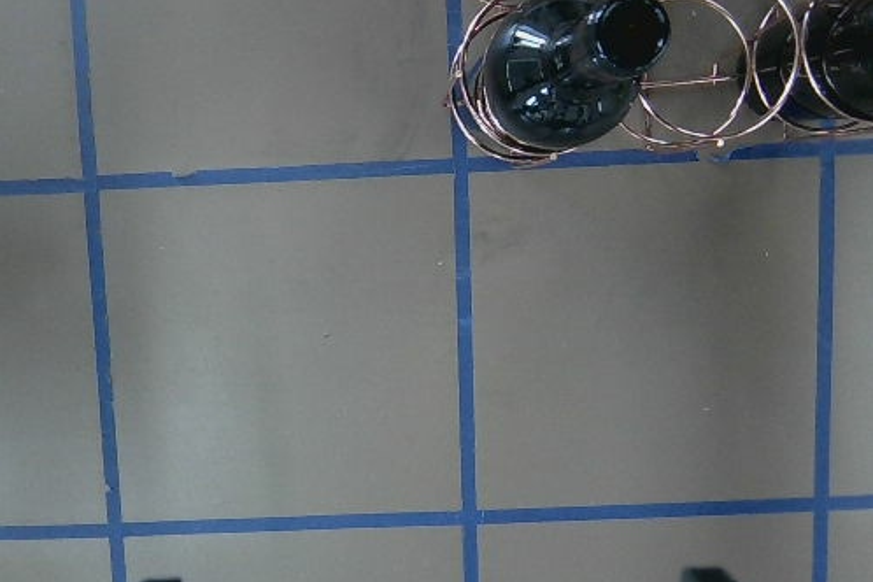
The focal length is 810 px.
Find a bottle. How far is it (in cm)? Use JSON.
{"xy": [540, 97], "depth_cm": 35.5}
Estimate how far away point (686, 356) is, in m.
0.542
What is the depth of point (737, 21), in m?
0.518
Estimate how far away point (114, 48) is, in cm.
52.7
